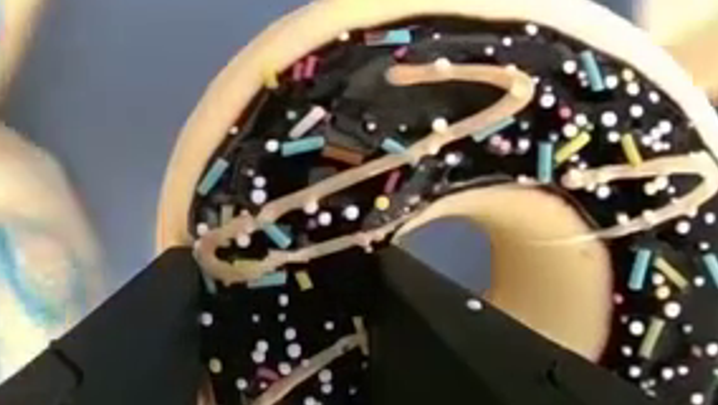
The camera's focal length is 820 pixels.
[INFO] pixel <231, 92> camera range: 98 mm
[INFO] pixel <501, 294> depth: 120 mm
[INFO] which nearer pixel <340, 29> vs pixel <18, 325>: pixel <340, 29>
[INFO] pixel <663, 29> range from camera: 186 mm
